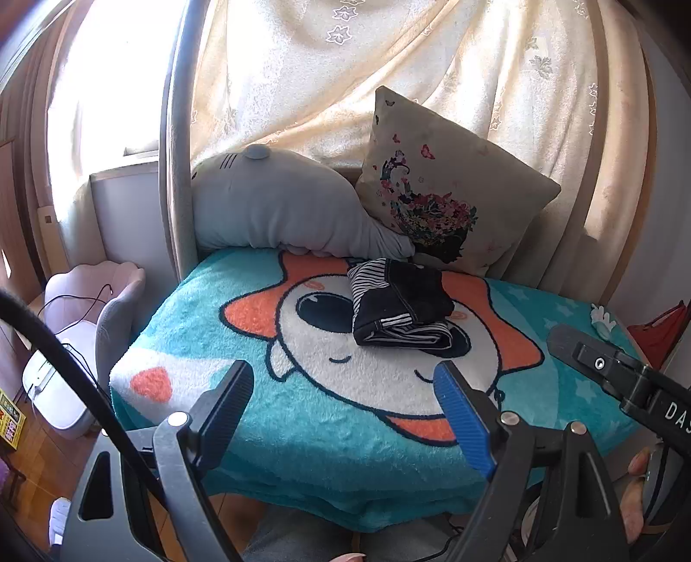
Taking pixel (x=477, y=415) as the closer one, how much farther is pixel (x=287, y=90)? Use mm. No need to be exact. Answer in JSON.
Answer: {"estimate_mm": 278}
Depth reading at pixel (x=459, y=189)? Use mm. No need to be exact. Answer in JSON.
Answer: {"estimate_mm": 397}
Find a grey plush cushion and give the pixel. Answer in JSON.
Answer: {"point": [281, 208]}
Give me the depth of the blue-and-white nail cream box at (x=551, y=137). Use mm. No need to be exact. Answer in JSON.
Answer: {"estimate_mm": null}
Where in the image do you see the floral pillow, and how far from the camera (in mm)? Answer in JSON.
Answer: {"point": [449, 203], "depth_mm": 418}
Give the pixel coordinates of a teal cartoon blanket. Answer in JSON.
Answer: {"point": [302, 415]}
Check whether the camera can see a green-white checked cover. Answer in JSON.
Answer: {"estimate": false}
